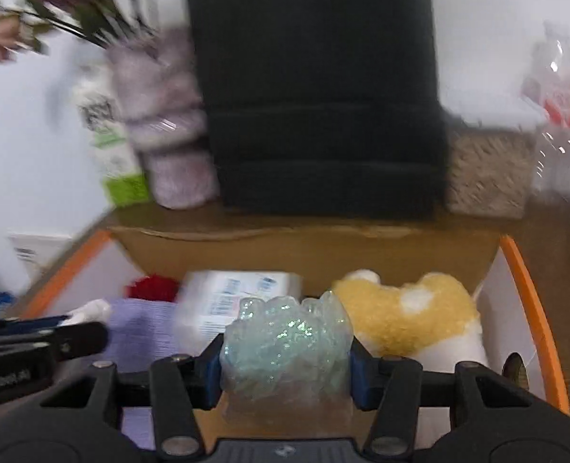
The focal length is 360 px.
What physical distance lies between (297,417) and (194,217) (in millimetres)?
370

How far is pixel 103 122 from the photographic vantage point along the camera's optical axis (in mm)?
448

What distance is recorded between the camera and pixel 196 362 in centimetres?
10.6

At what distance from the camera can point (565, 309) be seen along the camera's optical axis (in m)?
0.227

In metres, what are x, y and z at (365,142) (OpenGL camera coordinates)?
(0.080, 0.089, -0.342)

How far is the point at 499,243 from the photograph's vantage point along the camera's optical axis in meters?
0.213

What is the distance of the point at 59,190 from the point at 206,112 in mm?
562

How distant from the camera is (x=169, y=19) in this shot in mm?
357

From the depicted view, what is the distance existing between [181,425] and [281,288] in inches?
7.31

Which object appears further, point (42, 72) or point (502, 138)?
point (42, 72)

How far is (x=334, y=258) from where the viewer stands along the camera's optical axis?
24.9cm

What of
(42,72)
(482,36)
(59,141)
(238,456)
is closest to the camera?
(238,456)

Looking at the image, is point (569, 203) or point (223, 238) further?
point (569, 203)

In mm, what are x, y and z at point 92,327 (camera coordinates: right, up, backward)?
(-99, -48, -158)

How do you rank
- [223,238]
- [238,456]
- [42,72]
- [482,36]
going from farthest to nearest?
[42,72] > [482,36] > [223,238] > [238,456]

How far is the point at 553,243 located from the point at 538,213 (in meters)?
0.060

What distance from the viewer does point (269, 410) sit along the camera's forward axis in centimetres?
10.6

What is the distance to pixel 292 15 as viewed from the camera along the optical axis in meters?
0.292

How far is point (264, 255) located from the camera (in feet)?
0.875

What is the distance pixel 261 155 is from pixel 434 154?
0.184 meters

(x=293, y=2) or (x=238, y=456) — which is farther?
(x=293, y=2)

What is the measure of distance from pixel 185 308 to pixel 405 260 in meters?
0.158

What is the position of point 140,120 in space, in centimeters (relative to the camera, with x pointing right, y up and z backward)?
(-17.5, 13.8, -39.4)
